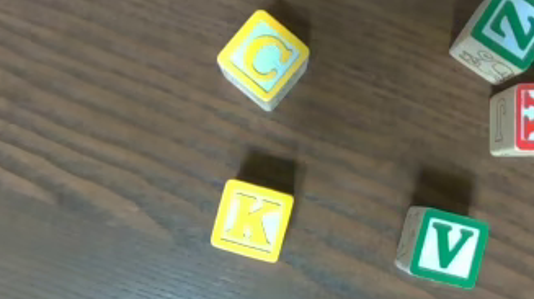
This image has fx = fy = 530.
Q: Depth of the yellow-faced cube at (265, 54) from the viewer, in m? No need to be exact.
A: Close to 0.23 meters.
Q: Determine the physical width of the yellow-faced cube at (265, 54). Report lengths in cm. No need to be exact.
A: Looks like 3 centimeters.
